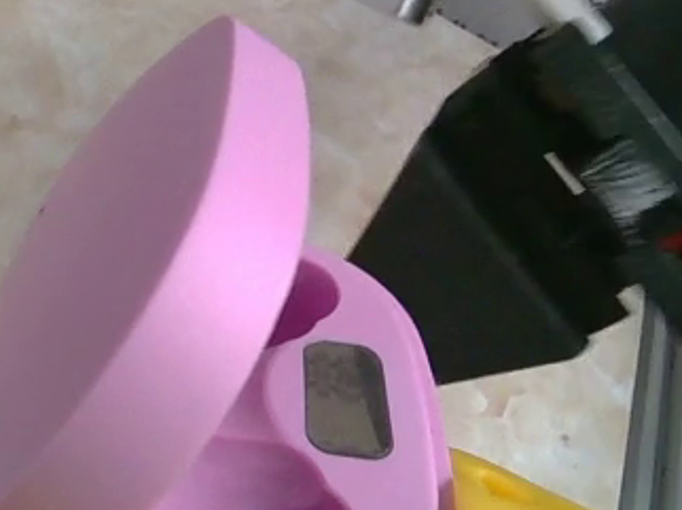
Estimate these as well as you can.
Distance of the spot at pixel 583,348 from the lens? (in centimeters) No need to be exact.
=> about 19 cm
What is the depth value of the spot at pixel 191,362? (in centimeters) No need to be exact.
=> about 5 cm
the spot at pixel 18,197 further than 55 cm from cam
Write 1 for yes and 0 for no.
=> 0
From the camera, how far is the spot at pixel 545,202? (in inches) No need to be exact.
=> about 7 in
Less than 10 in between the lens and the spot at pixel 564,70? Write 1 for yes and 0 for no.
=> 1
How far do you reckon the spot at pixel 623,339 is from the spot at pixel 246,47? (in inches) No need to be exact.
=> about 19 in
